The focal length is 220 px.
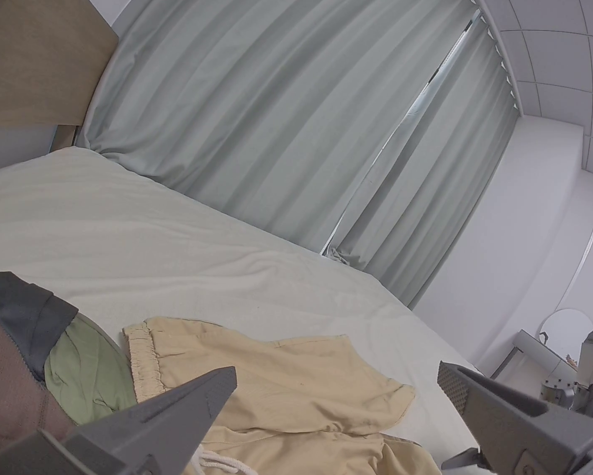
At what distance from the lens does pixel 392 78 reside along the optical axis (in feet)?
3.47

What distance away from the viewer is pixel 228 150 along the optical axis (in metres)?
0.99

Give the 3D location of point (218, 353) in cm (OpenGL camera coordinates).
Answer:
(-11.4, -15.8, -27.3)

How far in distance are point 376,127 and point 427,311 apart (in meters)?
1.76

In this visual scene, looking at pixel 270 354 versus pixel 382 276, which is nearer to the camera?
pixel 270 354

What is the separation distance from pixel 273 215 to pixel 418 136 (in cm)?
107.5

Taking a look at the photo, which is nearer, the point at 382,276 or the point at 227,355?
the point at 227,355

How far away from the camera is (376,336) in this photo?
1.992 ft

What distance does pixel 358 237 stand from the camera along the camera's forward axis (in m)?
1.42

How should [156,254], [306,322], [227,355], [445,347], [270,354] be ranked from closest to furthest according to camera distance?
1. [227,355]
2. [270,354]
3. [156,254]
4. [306,322]
5. [445,347]

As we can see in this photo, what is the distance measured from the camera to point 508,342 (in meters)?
1.33

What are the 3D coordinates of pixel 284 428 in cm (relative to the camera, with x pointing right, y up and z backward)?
(-2.1, -21.0, -18.9)

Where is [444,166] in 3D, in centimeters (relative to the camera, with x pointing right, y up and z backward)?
(113.3, 59.4, -143.1)

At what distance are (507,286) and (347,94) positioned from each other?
2048 millimetres

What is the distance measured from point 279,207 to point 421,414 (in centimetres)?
107.9

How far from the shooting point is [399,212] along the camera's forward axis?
1.44 metres

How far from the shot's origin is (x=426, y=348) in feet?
2.31

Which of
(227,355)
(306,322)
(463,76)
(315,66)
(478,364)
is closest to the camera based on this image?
(227,355)

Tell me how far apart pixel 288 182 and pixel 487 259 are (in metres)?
1.93

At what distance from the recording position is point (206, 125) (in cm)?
88.5

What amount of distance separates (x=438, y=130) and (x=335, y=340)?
1.56 m

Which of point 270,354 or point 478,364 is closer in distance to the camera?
point 270,354

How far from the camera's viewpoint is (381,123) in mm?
1159
